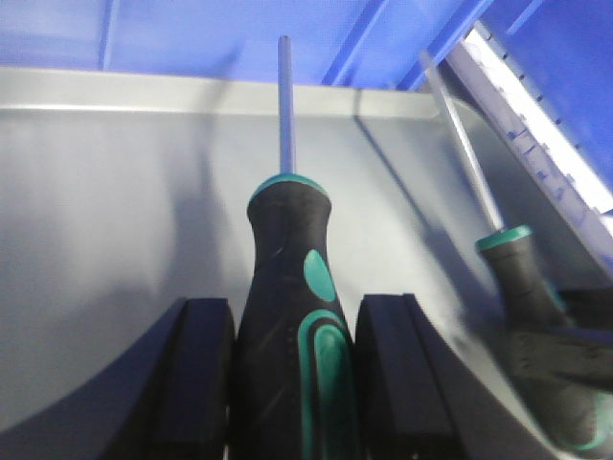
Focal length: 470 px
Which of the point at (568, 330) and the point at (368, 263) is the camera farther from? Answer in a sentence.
The point at (368, 263) is the more distant one.
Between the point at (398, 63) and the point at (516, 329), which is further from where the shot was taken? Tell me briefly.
The point at (398, 63).
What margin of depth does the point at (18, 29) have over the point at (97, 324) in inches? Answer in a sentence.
The gap is 1.2 inches.
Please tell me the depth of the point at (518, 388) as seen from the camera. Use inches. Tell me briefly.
Roughly 9.2 inches.
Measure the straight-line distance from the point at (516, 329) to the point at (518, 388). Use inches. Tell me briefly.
Straight line: 1.4 inches.
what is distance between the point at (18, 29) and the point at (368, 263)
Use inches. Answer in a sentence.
I get 7.5 inches.
